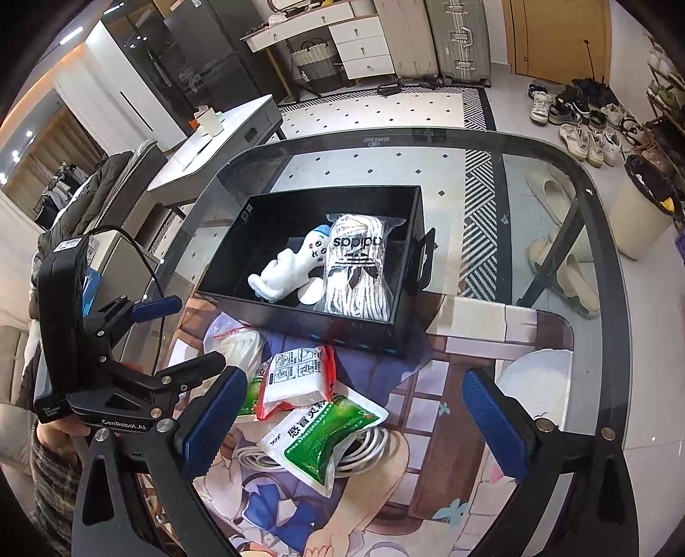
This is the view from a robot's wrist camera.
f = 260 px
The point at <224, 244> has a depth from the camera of 0.23 metres.
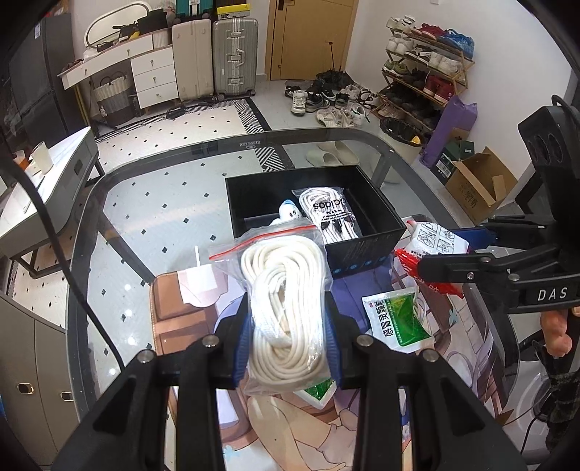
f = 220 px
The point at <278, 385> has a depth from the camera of 0.09 metres.
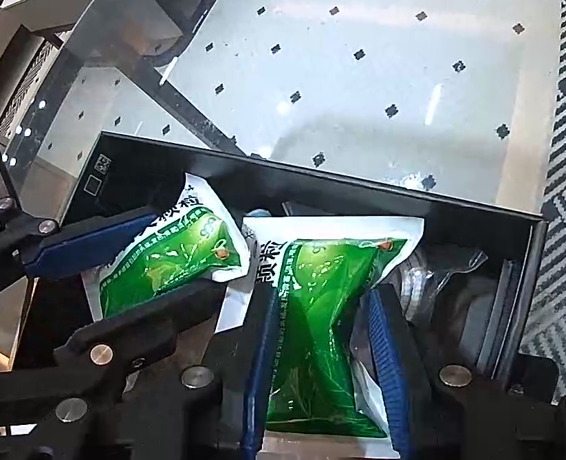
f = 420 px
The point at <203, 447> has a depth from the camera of 0.07 metres.
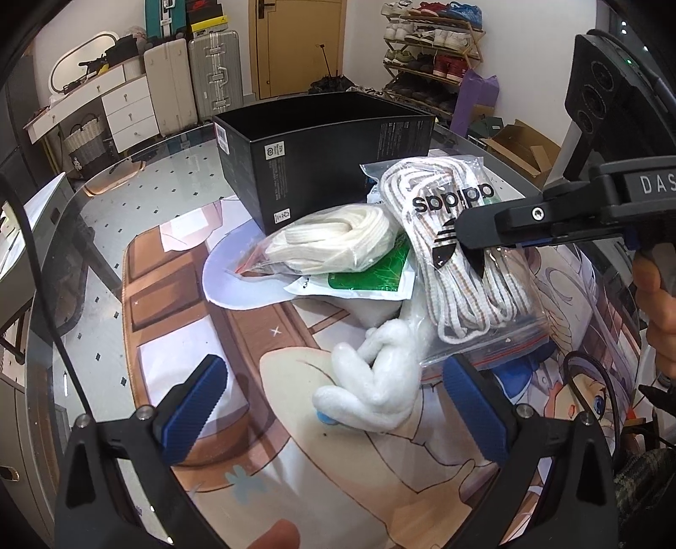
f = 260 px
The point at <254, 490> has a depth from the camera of 0.09 metres.
